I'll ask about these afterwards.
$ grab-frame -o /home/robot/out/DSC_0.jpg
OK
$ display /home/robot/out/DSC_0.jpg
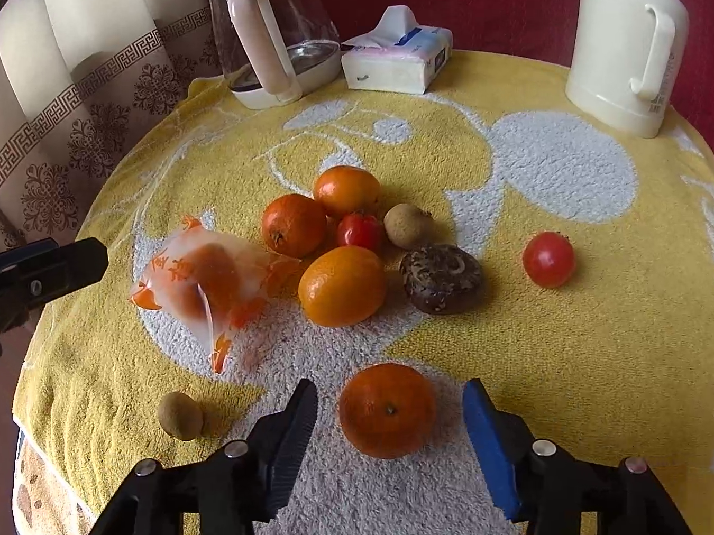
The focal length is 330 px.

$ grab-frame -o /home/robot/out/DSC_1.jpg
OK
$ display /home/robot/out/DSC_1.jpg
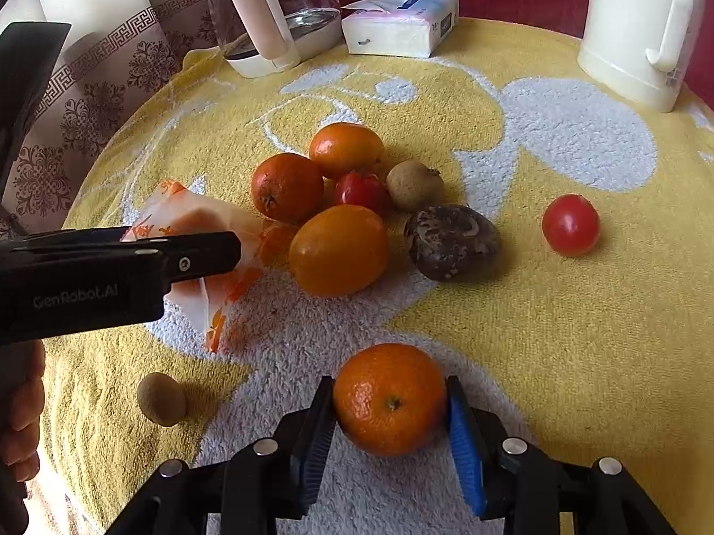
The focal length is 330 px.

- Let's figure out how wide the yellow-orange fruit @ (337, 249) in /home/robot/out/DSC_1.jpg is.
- approximately 4.4 centimeters
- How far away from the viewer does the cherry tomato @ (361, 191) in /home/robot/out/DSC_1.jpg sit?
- approximately 15.1 centimeters
